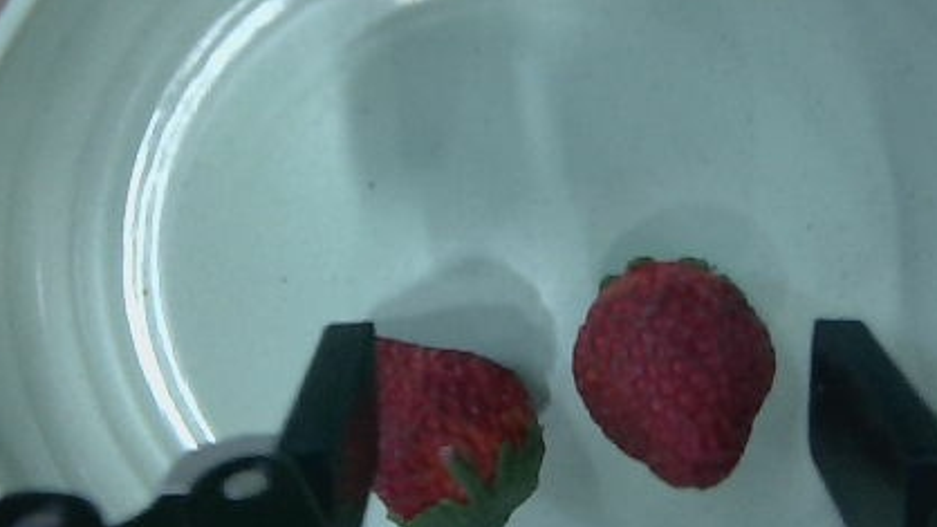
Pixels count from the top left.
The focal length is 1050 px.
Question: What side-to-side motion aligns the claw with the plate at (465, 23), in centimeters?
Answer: left: 2.1

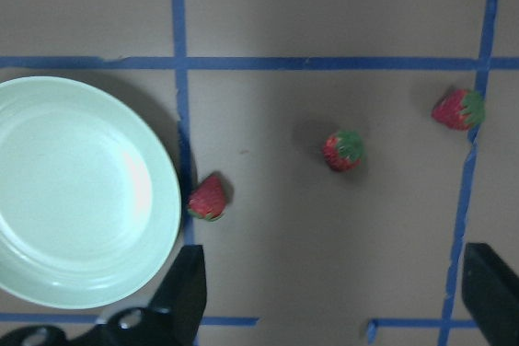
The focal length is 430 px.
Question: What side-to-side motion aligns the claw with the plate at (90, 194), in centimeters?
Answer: left: 19.4

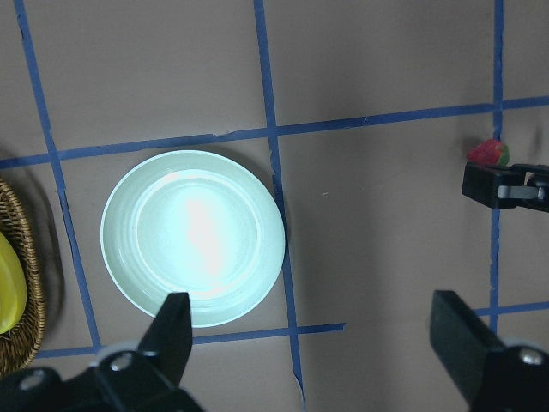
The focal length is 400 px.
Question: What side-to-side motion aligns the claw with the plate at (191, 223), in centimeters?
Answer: left: 11.7

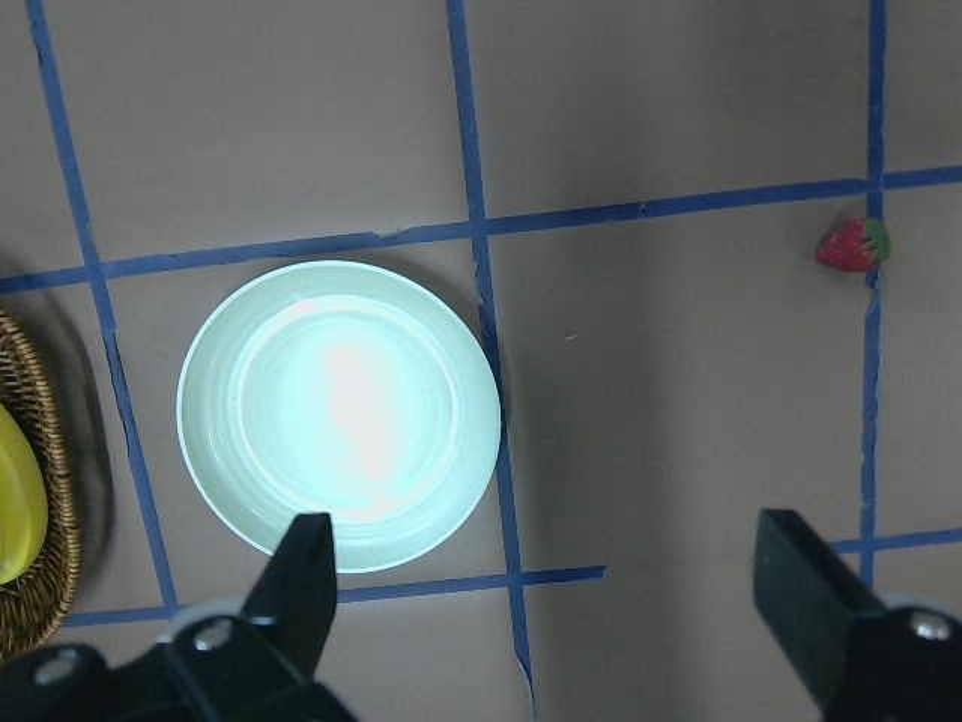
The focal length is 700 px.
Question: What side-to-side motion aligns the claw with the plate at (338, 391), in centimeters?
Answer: left: 11.5

